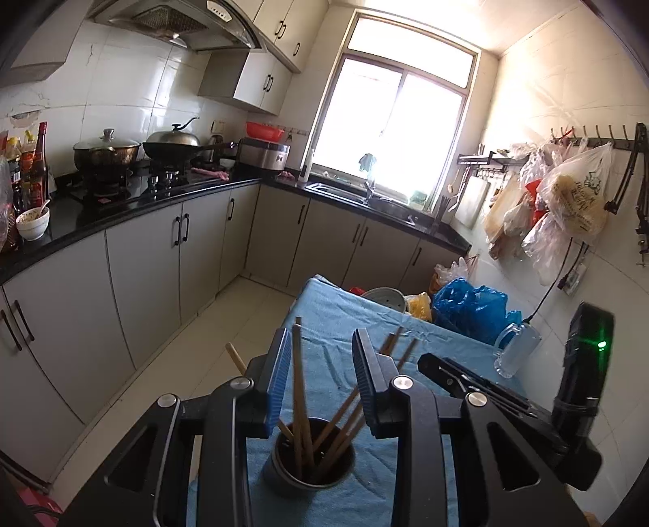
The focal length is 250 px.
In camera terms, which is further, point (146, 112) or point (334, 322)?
point (146, 112)

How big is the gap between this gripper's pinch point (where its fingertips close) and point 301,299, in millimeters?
462

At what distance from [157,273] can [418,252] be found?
4.778 ft

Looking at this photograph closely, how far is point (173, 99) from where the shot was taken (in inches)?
39.60

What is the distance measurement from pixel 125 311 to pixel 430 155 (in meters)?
2.279

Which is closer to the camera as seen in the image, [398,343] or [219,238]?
[398,343]

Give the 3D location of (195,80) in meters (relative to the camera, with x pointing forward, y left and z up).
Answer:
(1.070, 0.803, 1.206)

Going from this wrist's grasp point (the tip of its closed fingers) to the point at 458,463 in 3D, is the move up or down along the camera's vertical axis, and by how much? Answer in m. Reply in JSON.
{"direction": "down", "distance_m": 0.023}

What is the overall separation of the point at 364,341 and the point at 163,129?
160.7cm

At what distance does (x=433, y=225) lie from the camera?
177.5cm

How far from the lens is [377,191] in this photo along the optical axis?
6.650 ft

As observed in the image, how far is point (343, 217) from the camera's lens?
5.046ft

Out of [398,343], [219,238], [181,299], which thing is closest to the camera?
[398,343]

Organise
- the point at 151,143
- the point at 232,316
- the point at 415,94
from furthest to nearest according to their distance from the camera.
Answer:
the point at 415,94
the point at 232,316
the point at 151,143

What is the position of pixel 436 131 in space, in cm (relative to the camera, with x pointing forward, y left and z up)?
(170.7, -96.4, 117.9)

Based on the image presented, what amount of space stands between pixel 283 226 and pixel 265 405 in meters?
1.634

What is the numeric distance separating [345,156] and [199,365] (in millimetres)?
1916

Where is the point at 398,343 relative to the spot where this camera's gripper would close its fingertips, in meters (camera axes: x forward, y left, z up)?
(0.422, -0.181, -0.138)

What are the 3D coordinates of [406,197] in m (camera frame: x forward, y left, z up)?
(1.974, -0.711, 0.623)

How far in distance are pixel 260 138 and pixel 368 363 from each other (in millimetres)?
1983

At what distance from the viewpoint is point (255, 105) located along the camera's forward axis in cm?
142.5

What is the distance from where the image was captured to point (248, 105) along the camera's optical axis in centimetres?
143.7

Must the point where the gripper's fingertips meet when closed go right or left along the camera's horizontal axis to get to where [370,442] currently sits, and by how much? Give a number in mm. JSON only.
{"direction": "right", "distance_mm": 74}

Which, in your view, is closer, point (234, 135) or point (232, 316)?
point (232, 316)

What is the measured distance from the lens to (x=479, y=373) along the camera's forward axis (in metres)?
0.521

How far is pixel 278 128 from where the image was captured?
1.879m

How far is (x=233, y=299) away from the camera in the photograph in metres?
1.599
